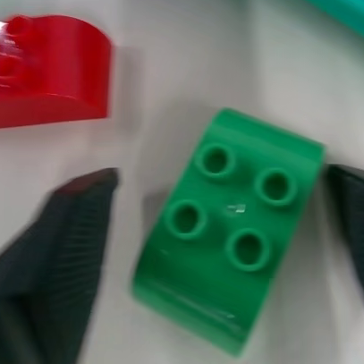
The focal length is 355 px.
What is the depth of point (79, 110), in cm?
11.3
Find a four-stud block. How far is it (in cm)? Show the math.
Location: (230, 231)
Opposite edges: (182, 323), (270, 125)
Span in pixels = sqrt((270 - 182)**2 + (323 - 125)**2) = 217 px
Real span ~ 5.4 cm
Depth = focal length * real span / span in pixels = 355 * 5.4 / 217 = 8.8 cm
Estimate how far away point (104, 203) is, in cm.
8.2
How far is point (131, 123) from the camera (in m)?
0.117
